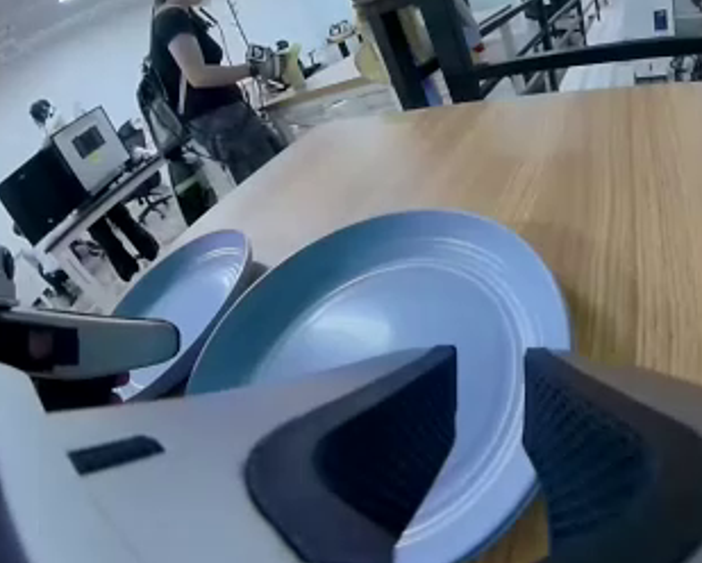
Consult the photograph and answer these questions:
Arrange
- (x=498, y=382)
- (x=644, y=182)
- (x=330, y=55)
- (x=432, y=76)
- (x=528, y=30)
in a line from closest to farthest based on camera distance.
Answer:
(x=498, y=382) → (x=644, y=182) → (x=432, y=76) → (x=528, y=30) → (x=330, y=55)

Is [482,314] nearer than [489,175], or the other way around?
[482,314]

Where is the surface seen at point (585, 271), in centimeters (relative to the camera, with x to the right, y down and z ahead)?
(15.1, 0.1, 19.3)

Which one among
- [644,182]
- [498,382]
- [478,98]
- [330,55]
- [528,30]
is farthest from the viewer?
[330,55]

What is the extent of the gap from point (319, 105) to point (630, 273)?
1.392 m

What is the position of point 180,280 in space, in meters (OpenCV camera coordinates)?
(-0.229, 0.006, 0.488)

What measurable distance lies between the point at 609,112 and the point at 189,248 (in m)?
0.572

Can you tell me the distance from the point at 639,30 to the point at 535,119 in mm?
6331

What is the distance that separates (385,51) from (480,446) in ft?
2.415

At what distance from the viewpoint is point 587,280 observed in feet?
0.618

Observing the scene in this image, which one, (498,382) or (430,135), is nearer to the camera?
(498,382)

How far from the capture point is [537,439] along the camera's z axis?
3.77 inches

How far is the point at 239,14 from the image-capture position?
463.0cm

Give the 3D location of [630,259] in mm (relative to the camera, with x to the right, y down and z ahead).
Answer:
(178, -4, 175)

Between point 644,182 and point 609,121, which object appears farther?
point 609,121

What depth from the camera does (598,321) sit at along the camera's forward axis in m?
0.170

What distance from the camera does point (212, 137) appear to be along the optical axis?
4.769 ft

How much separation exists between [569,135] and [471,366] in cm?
28.2

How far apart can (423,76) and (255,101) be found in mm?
1123

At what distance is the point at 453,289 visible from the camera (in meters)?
0.233

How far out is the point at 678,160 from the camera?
0.188 metres

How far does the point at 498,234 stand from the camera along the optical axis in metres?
0.209

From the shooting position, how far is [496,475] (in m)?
0.135
